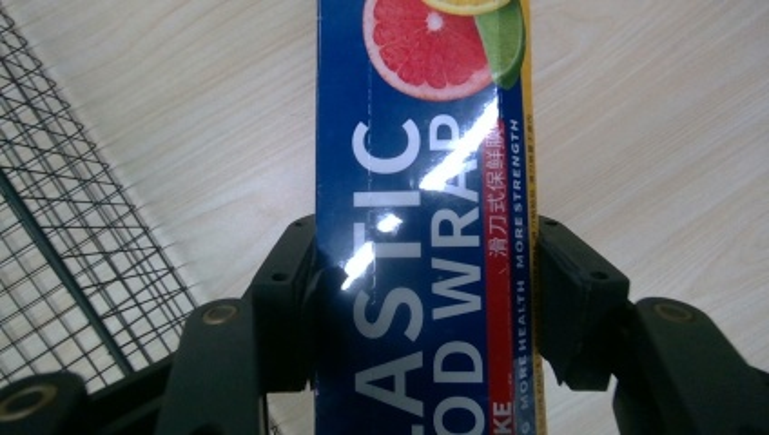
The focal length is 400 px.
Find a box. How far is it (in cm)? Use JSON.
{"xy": [425, 212], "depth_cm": 7.3}
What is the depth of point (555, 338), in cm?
7.4
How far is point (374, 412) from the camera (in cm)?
7.0
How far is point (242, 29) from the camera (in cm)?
21.6
